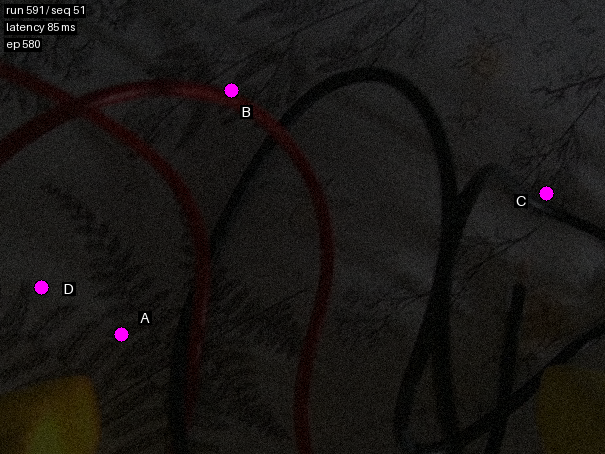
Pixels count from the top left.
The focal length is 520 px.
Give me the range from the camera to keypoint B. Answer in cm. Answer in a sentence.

The depth is 12 cm.

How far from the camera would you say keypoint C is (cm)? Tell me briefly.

Around 14 cm.

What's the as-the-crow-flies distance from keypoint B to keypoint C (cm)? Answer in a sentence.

That's roughly 9 cm.

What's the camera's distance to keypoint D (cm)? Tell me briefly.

Approximately 11 cm.

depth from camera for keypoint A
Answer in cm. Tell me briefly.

11 cm.

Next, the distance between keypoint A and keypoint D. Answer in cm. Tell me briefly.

Somewhere around 2 cm.

